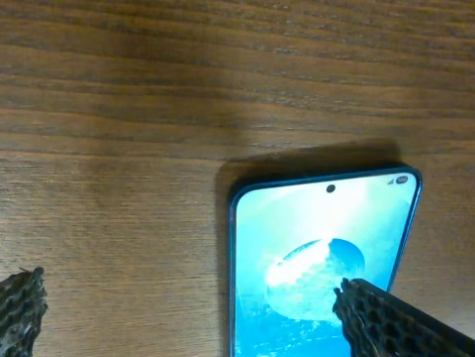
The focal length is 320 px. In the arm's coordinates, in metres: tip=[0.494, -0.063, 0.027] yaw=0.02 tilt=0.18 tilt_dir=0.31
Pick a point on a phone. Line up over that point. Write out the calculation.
Phone: at (319, 227)
Where the gripper would land: (180, 231)
Gap right in the image ≈ 0.053 m
Gap up in the image ≈ 0.002 m
Image right, in the arm's axes = (cos(yaw), sin(yaw)) = (cos(0.02), sin(0.02)) = (1.000, 0.020)
Image up, in the arm's axes = (-sin(yaw), cos(yaw)) = (-0.020, 1.000)
Move = gap right * image right + gap up * image up = 0.053 * (1.000, 0.020) + 0.002 * (-0.020, 1.000) = (0.053, 0.003) m
Target = tip + move = (0.494, -0.063) + (0.053, 0.003) = (0.547, -0.060) m
Distance to move = sqrt(0.053^2 + 0.003^2) = 0.053 m
Lined up before the move (within 0.02 m)? 0.053 >= 0.02, so no
